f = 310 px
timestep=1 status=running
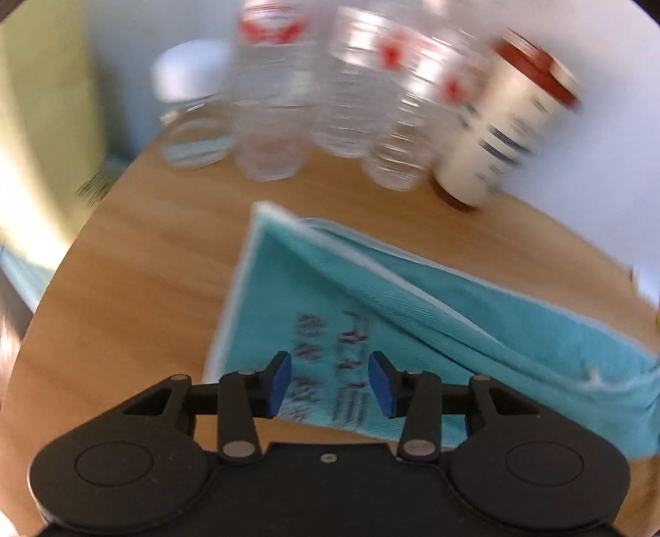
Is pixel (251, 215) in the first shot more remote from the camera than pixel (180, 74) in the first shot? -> Yes
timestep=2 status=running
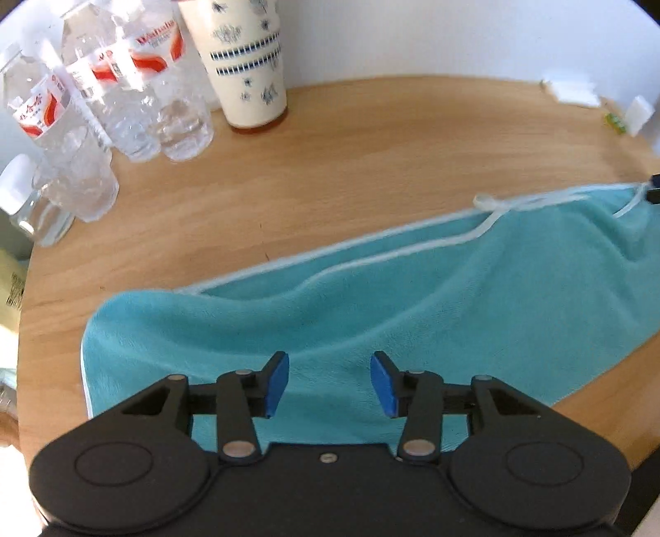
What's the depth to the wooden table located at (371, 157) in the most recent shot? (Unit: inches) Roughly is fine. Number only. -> 10
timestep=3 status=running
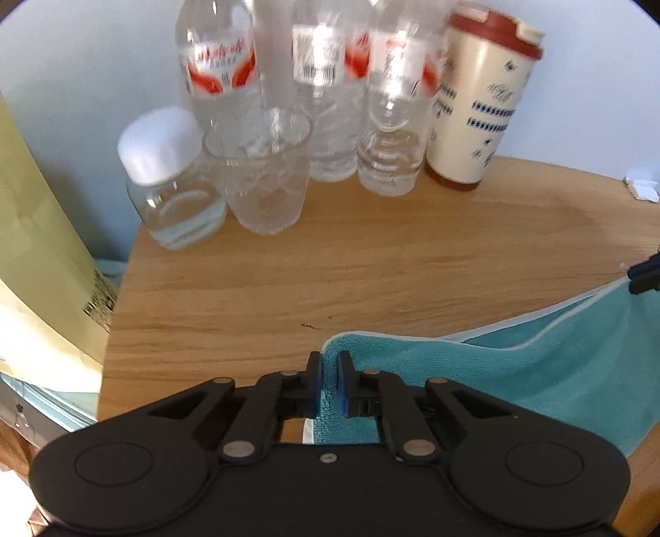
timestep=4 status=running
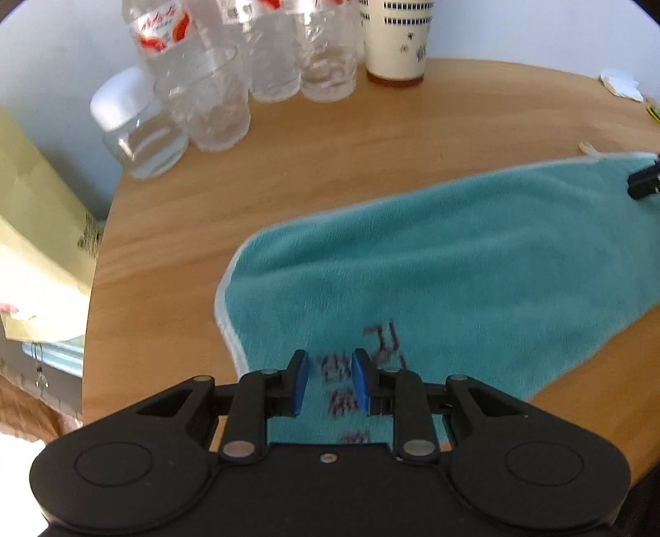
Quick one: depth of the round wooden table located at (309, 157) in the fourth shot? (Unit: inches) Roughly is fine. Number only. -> 10
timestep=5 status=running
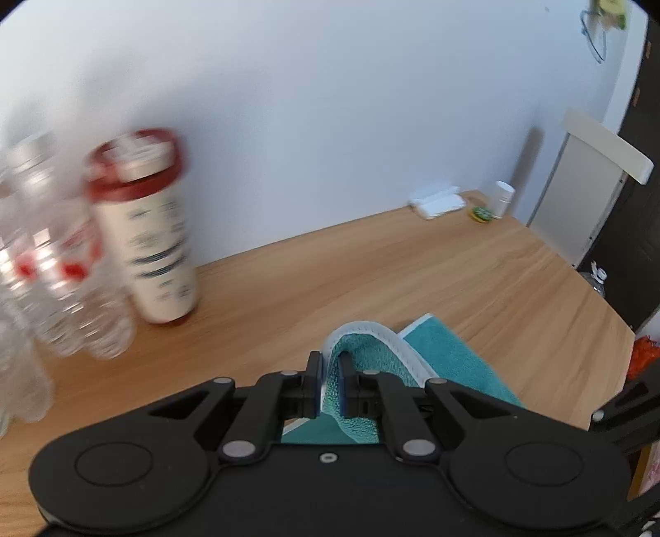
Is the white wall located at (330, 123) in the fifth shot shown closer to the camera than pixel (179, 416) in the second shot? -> No
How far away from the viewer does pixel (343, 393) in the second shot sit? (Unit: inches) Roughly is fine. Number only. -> 7
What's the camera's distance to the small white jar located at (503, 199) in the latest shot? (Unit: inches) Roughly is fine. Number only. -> 21
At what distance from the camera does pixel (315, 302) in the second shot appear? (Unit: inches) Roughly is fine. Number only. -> 8
